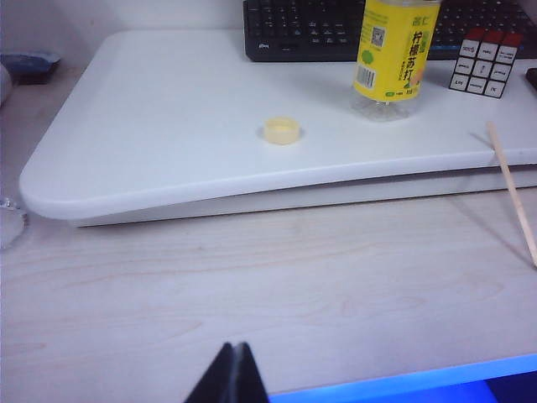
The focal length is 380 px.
The separation between the fingertips and the yellow cap measures 8 in.
The gripper is lined up with the stick once it moves 9 in right and 1 in up.
Looking through the camera, the stick is about 13 in away.
To line the gripper up with the bottle in its own frame, it must move 5 in up.
